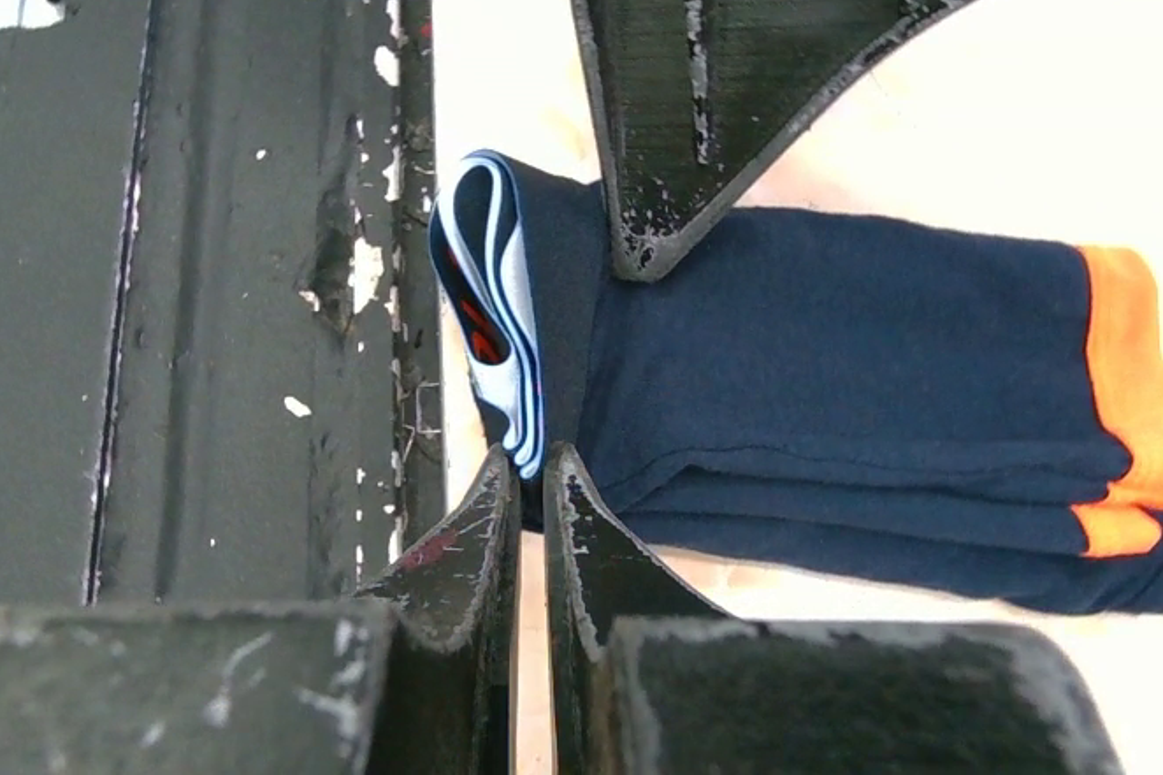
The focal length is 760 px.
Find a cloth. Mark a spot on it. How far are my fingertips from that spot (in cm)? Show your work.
Where the fingertips would meet: at (539, 463), depth: about 14.9 cm
Cloth: at (882, 401), depth: about 18.2 cm
Ahead = object depth - fingertip depth = 18.2 - 14.9 = 3.3 cm
Right of the fingertips: about 8.2 cm
Down from the fingertips: about -1.0 cm
Distance = sqrt(ahead^2 + right^2 + down^2) = sqrt(3.3^2 + 8.2^2 + (-1.0)^2) = 8.9 cm
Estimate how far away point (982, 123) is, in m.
0.246
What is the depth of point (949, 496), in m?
0.182
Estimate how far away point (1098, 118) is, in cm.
26.0
